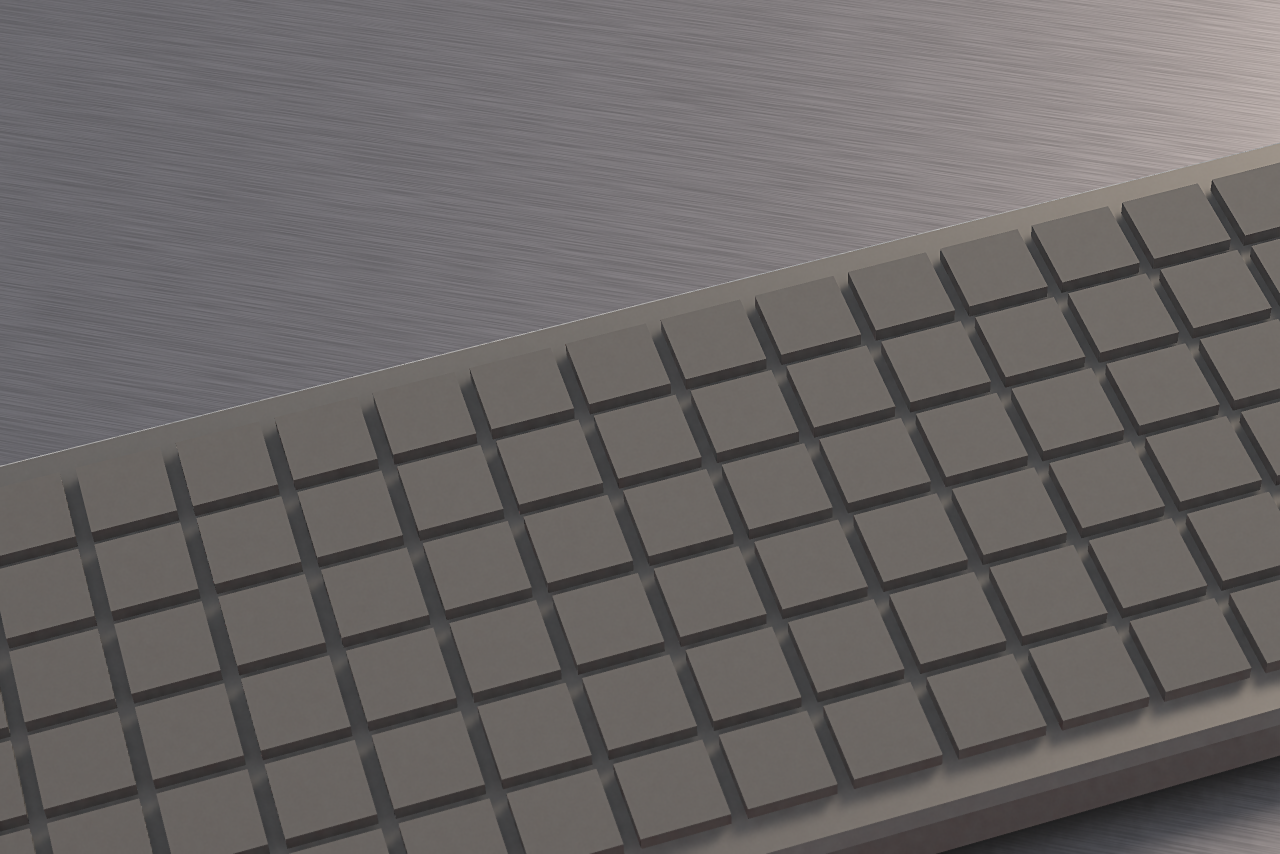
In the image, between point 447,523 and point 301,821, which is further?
point 447,523

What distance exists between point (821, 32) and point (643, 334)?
10.9cm

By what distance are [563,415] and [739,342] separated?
3.7 centimetres

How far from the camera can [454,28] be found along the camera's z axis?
2.266 ft

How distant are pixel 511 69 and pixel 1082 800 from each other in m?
0.22

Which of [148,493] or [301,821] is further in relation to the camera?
[148,493]

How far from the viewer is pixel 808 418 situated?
23.43 inches

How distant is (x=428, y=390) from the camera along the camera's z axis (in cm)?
60.2

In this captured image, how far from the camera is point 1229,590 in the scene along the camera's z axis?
0.57 m

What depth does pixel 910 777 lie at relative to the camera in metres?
0.55

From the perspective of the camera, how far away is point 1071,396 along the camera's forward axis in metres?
0.59

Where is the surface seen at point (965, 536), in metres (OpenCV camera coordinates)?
(0.059, 0.020, 0.578)

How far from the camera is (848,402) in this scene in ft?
1.96

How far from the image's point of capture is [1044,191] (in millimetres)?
652

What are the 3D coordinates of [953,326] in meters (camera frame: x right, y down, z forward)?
(0.060, -0.019, 0.607)

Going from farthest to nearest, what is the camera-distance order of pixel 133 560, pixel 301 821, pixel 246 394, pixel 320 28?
pixel 320 28, pixel 246 394, pixel 133 560, pixel 301 821

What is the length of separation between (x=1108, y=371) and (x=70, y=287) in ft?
0.69

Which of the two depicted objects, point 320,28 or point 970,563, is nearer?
point 970,563

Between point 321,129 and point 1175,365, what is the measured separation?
0.624ft

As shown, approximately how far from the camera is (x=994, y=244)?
2.035 ft

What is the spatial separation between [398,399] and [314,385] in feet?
0.10

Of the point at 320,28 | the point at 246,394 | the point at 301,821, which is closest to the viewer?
the point at 301,821

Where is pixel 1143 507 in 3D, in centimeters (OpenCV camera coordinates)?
(9.1, 1.5, 57.7)
